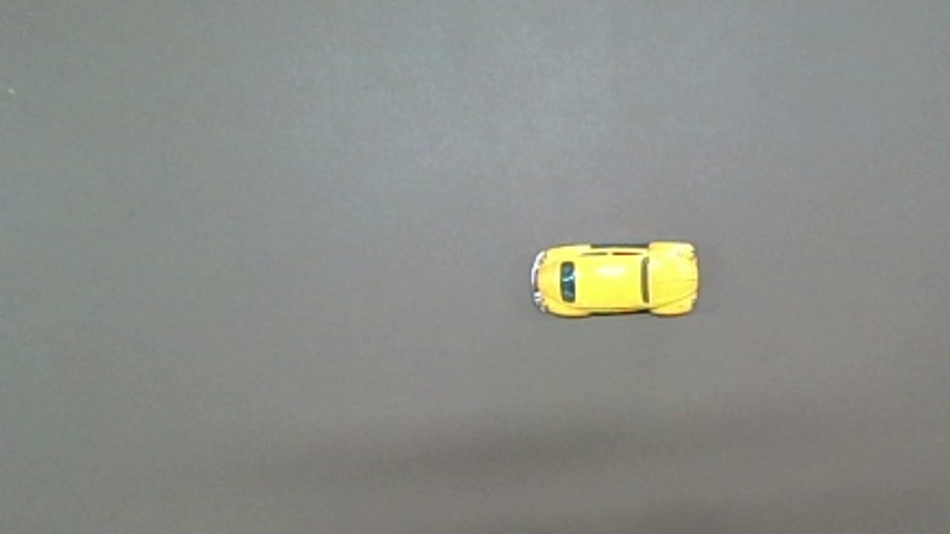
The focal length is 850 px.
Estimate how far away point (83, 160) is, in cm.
53.6
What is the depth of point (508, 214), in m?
0.56
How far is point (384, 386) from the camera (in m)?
0.58
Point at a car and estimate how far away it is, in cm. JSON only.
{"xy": [613, 277], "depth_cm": 54.2}
